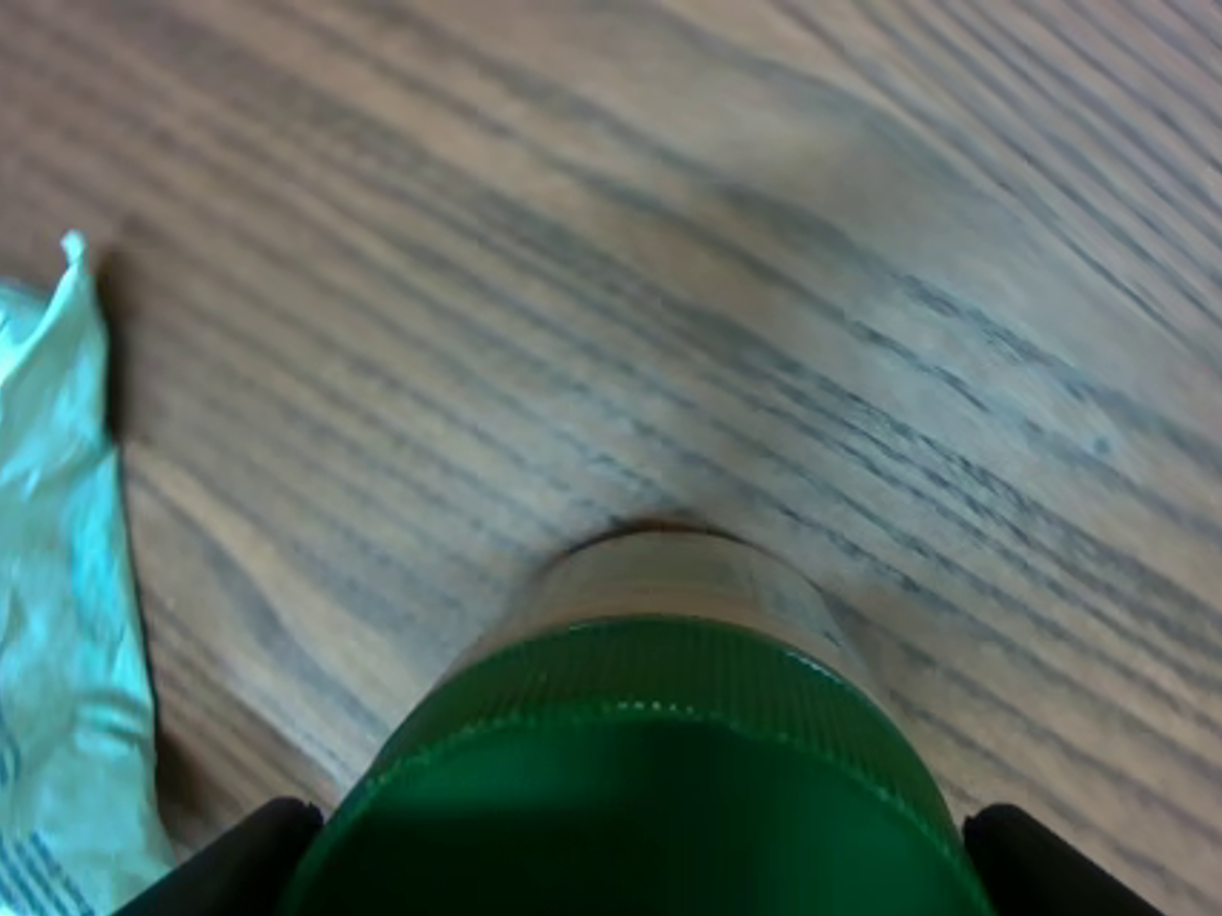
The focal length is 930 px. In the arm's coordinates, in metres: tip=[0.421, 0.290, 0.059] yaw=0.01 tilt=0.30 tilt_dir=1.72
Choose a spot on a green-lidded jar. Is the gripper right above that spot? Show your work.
Green-lidded jar: at (639, 843)
Where the gripper would land: (670, 667)
Gap right in the image ≈ 0.000 m
Gap up in the image ≈ 0.012 m, ignoring height (the point only appears below the landing spot because of the viewpoint)
Image right, in the arm's axes = (cos(yaw), sin(yaw)) = (cos(0.01), sin(0.01)) = (1.000, 0.010)
Image up, in the arm's axes = (-sin(yaw), cos(yaw)) = (-0.010, 1.000)
Move = gap right × image right + gap up × image up = 0.000 × (1.000, 0.010) + 0.012 × (-0.010, 1.000) = (0.000, 0.012) m
Target = tip + move = (0.421, 0.290) + (0.000, 0.012) = (0.421, 0.302) m
Length of the move = √(0.000² + 0.012²) = 0.012 m
Lined up (within 0.02 m)? 0.012 < 0.02, so yes
